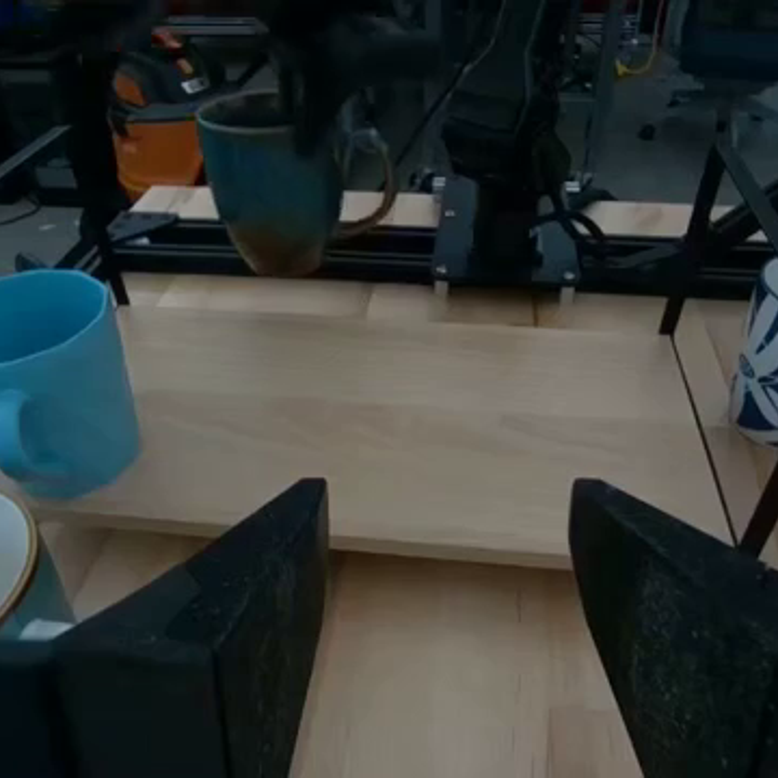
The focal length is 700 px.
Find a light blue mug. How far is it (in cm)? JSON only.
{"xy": [44, 431], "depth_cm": 33.6}
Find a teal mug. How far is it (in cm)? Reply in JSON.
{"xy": [275, 184], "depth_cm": 46.4}
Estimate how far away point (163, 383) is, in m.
0.45
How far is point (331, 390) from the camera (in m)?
0.45
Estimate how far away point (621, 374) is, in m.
0.45
